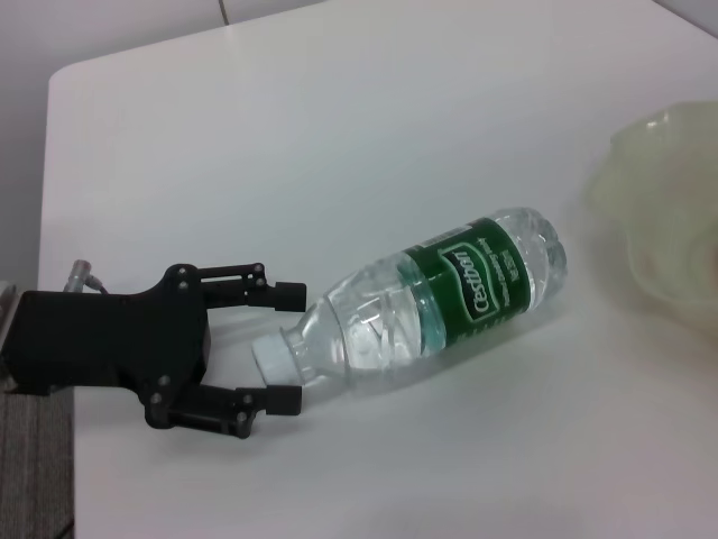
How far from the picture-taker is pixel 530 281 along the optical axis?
353mm

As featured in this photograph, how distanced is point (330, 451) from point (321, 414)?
2.3cm

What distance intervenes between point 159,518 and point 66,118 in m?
0.438

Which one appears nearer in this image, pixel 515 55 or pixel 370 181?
pixel 370 181

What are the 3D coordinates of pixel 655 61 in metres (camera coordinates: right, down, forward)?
(0.250, -0.181, 0.593)

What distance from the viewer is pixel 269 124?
59.2 cm

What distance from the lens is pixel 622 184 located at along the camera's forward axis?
418 millimetres

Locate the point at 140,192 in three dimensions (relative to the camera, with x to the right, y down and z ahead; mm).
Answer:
(-178, -62, 539)

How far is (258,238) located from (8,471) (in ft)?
3.298

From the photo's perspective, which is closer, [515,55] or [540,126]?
[540,126]

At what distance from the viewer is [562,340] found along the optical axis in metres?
0.385

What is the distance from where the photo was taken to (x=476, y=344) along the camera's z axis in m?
0.390

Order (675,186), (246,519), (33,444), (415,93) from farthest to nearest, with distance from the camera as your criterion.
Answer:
1. (33,444)
2. (415,93)
3. (675,186)
4. (246,519)

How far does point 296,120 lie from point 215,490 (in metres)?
0.347

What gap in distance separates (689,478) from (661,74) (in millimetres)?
380

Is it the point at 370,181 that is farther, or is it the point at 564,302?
the point at 370,181

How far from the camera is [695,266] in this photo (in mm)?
411

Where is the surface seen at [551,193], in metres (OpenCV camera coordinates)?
(0.130, -0.055, 0.480)

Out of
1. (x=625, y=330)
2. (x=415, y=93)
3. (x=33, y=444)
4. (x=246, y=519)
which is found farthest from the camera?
(x=33, y=444)

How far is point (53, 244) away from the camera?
1.654ft

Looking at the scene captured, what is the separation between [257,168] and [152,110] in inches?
6.14

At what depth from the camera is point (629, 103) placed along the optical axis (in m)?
0.551

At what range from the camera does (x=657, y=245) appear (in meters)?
0.423
